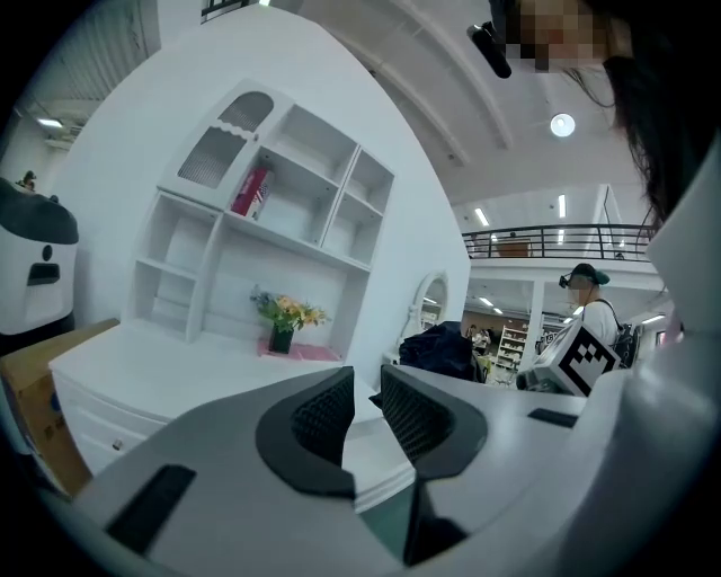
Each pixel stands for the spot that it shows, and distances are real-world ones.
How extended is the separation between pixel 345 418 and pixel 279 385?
0.146ft

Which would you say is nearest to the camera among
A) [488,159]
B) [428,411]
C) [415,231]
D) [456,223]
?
[428,411]

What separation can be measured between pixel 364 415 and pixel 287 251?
79.9 cm

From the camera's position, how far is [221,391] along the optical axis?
325mm

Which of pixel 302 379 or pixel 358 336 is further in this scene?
pixel 358 336

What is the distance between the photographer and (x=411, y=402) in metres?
0.073

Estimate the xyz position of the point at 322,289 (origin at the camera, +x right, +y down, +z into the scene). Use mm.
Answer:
(-230, 14, 968)

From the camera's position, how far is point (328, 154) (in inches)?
34.19

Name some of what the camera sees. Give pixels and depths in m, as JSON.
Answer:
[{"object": "umbrella", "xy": [439, 348], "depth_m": 0.157}]

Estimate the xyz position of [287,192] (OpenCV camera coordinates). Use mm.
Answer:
(-398, -504, 798)

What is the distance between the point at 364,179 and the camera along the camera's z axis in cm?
101.5

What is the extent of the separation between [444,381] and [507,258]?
468.5cm

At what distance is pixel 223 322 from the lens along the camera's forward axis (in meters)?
0.666

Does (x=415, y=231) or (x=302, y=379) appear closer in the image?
(x=302, y=379)

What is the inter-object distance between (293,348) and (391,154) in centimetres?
158.2

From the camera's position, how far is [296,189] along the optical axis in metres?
0.801

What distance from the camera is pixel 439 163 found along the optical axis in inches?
169.92

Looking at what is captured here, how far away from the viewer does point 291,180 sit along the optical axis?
72.7 cm
